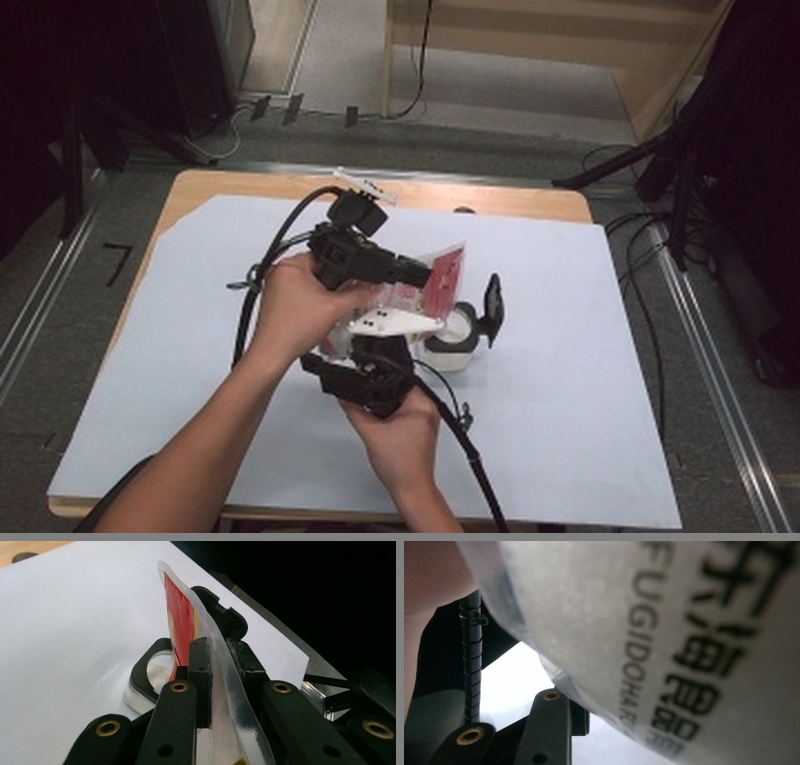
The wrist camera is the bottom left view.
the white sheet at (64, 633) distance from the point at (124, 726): 0.28 m
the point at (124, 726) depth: 0.06 m
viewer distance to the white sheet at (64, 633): 0.29 m
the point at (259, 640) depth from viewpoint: 0.44 m
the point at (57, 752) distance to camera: 0.23 m
